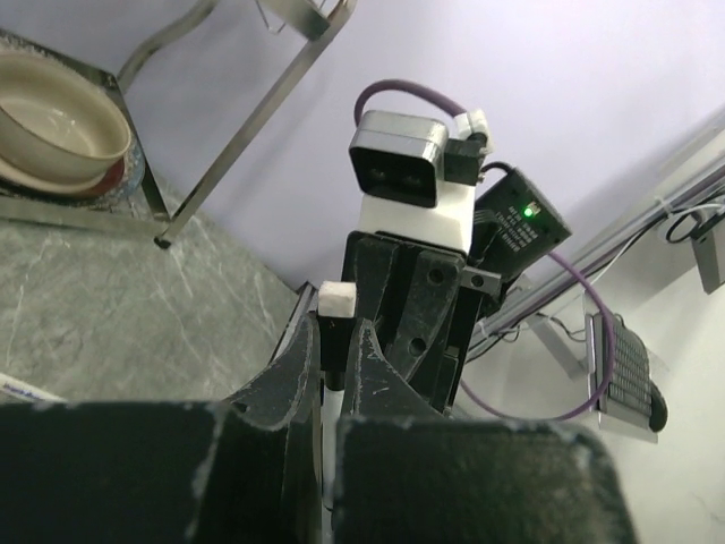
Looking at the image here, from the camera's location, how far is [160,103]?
72.4 cm

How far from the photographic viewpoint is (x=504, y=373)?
3.276 feet

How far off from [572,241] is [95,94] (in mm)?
757

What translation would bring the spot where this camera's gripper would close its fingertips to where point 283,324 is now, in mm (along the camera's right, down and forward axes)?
(-117, 62, 561)

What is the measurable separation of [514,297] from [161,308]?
23.30 inches

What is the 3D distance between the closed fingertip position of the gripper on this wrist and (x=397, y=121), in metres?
0.10

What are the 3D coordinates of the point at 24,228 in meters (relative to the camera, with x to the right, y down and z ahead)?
(-0.362, -0.050, 0.472)

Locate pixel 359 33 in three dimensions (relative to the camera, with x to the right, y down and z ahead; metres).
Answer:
(-0.002, -0.363, 0.663)

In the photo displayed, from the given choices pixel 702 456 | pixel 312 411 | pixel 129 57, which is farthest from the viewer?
pixel 702 456

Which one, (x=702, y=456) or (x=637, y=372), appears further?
(x=702, y=456)

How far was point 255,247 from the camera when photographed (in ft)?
2.71

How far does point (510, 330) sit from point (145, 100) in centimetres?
74.4

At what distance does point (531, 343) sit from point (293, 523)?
3.200 feet

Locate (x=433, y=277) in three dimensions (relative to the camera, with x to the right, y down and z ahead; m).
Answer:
(0.033, 0.001, 0.205)

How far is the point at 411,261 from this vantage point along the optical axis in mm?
215

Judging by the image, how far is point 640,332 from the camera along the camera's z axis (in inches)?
36.11

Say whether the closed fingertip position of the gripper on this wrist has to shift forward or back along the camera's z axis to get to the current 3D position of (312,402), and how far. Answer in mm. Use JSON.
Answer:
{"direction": "back", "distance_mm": 69}

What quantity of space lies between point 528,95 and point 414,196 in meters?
0.57

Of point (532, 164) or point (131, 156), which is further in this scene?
point (532, 164)

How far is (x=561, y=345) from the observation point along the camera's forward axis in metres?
0.81

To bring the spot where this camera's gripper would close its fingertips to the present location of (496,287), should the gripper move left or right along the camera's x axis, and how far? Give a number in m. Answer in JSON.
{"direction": "right", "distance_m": 0.071}

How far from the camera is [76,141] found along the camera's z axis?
20.87 inches

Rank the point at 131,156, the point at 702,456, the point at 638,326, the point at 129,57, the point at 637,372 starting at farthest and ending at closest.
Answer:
the point at 702,456 > the point at 638,326 > the point at 637,372 > the point at 129,57 > the point at 131,156

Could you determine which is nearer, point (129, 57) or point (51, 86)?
point (51, 86)

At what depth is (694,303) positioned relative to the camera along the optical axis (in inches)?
34.72

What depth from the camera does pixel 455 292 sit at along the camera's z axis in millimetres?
206

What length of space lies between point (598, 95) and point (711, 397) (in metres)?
0.75
